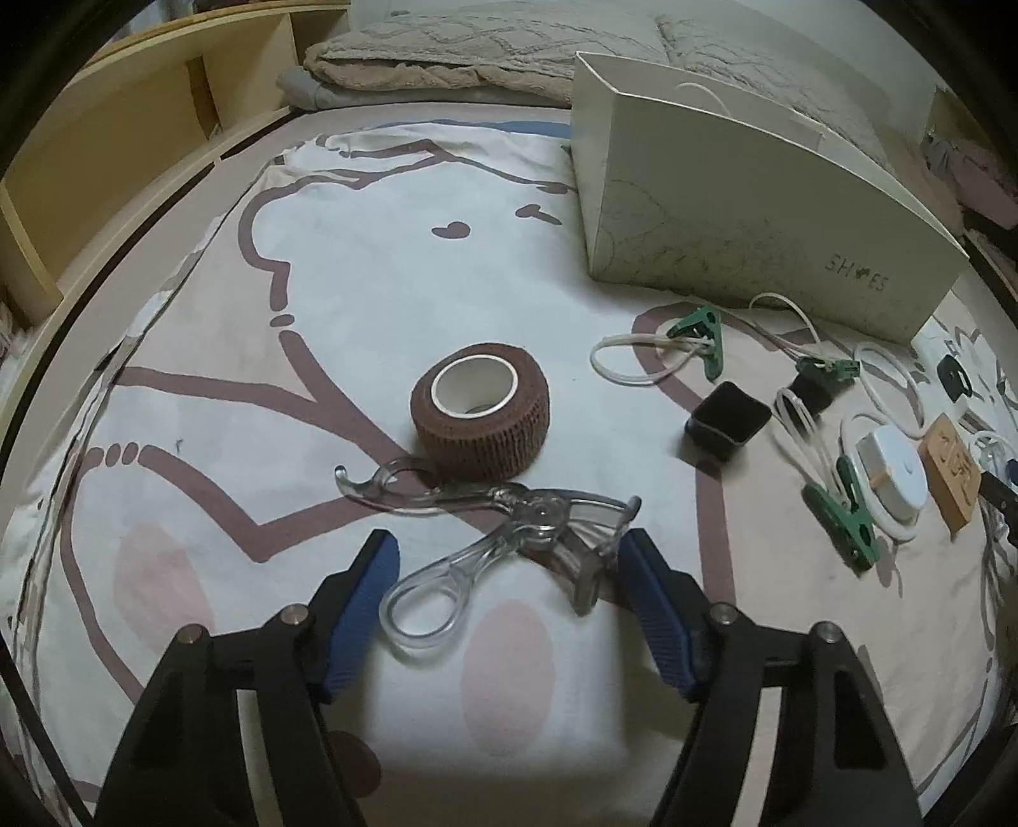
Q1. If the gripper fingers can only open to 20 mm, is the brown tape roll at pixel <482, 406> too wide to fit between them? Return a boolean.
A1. true

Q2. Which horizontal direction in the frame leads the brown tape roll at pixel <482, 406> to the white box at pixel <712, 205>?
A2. right

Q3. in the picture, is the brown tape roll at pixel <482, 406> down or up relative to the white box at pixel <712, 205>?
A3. down

